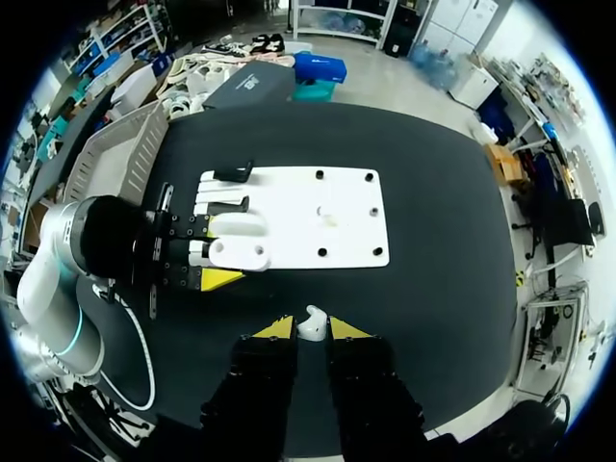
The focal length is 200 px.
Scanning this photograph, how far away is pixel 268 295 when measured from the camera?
10.61 inches

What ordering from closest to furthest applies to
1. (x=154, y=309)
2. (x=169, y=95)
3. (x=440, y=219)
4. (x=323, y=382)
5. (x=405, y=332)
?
1. (x=154, y=309)
2. (x=323, y=382)
3. (x=405, y=332)
4. (x=440, y=219)
5. (x=169, y=95)

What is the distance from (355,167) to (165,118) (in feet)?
1.444

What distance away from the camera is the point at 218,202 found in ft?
0.856

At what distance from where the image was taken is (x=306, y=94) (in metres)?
0.952

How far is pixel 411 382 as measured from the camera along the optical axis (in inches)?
9.73

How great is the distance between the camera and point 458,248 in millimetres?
302

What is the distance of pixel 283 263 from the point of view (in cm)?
27.4

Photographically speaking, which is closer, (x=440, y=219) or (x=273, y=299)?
(x=273, y=299)

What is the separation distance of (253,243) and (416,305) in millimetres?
262

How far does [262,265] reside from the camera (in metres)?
0.150

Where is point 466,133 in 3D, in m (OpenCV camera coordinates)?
(1.594, -1.124, 1.423)

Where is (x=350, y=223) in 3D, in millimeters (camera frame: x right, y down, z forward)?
(56, -26, 292)

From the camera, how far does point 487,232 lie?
31.7cm

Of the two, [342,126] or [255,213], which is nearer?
[255,213]

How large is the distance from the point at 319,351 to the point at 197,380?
20.5 centimetres

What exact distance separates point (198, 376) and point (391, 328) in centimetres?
31.1
